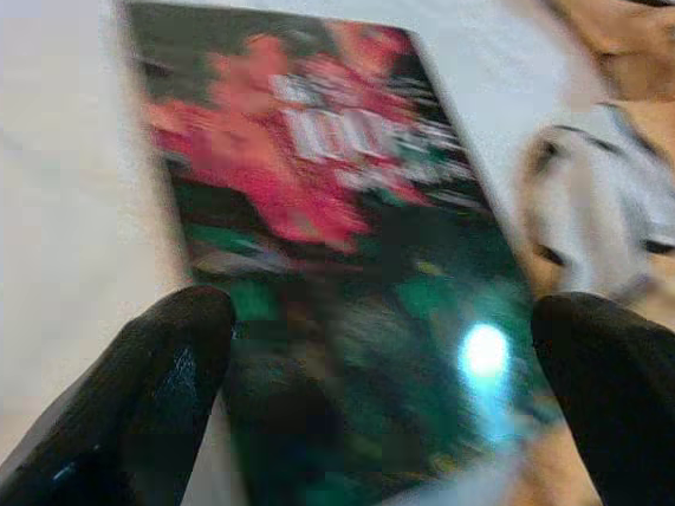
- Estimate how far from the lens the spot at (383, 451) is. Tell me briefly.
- I'd say 153 mm.
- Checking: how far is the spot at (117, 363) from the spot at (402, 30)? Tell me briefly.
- Around 238 mm, point to point.
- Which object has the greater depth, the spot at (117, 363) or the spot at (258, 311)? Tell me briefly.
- Looks like the spot at (258, 311).
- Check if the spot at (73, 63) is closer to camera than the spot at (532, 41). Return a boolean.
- true
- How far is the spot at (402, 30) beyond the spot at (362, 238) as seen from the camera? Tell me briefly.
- It's 66 mm deeper.
